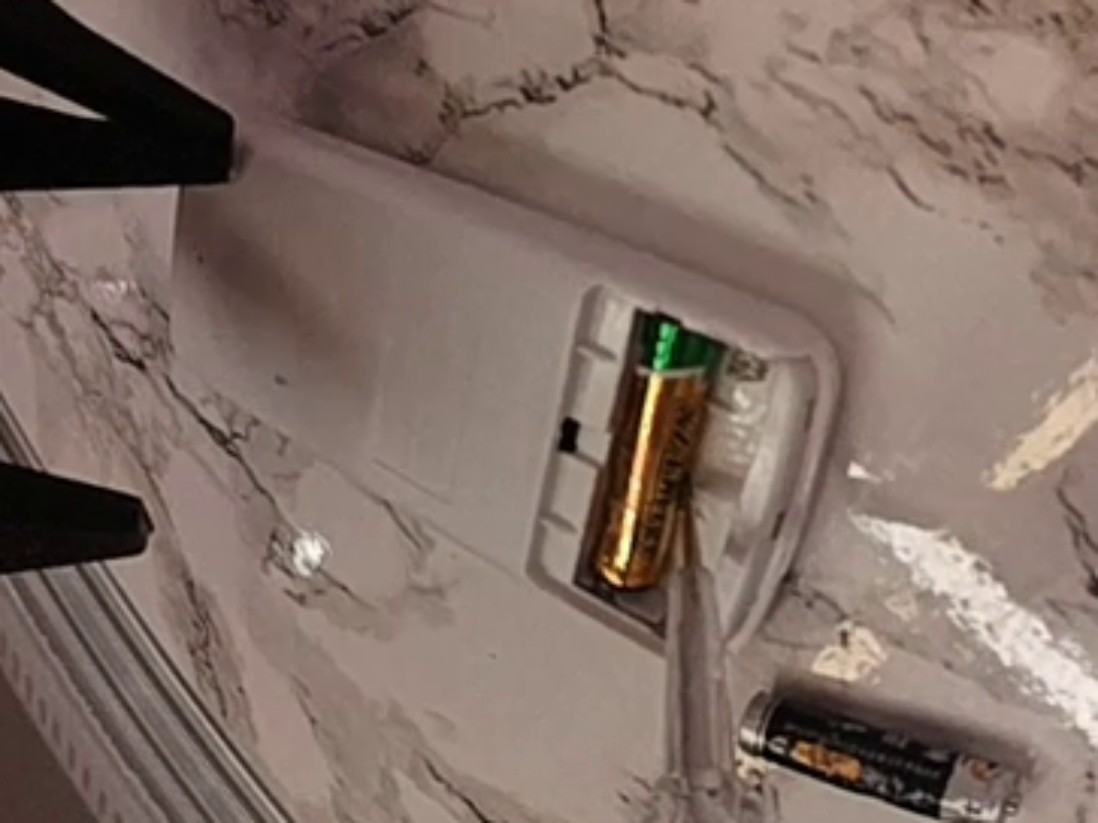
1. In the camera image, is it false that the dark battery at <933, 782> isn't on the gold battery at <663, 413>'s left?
no
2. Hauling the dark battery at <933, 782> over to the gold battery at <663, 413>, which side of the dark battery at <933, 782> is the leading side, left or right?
left
